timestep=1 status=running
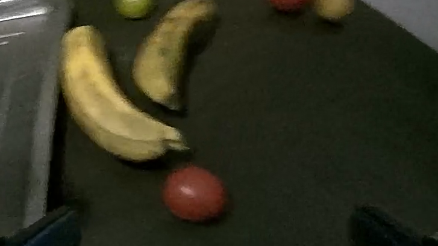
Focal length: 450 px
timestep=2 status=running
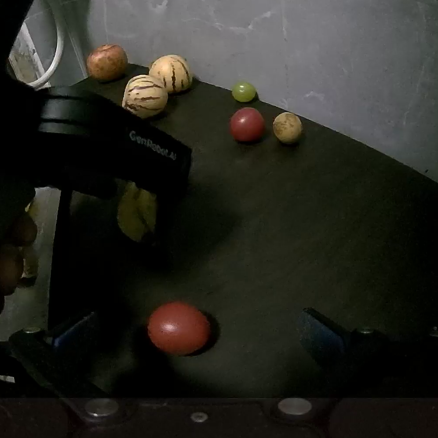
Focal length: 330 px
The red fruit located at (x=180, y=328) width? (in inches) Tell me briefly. In reality, the red fruit located at (x=180, y=328) is 1.3in wide.
